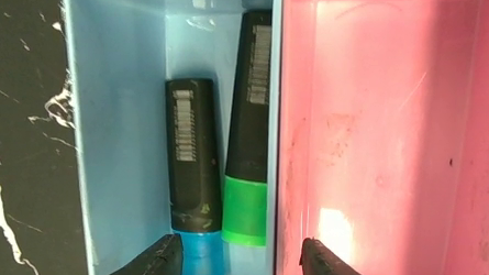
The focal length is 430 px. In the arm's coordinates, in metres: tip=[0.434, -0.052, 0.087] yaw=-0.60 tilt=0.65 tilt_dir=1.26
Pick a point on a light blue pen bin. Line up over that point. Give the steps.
Light blue pen bin: pixel (142, 32)
Where the gripper would land: (266, 204)
Error right in the image ≈ -0.057 m
Error up in the image ≈ 0.074 m
Image right, in the arm's axes = (cos(yaw), sin(yaw)) = (cos(-0.60), sin(-0.60)) = (0.825, -0.565)
Image up, in the arm's axes = (-sin(yaw), cos(yaw)) = (0.565, 0.825)
Move = error right × image right + error up × image up = -0.057 × (0.825, -0.565) + 0.074 × (0.565, 0.825) = (-0.005, 0.093) m
New position = tip + move = (0.434, -0.052) + (-0.005, 0.093) = (0.429, 0.041) m
Distance to move = √((-0.005)² + 0.093²) = 0.093 m
Lined up before moving (within 0.02 m)? 0.093 ≥ 0.02, so no
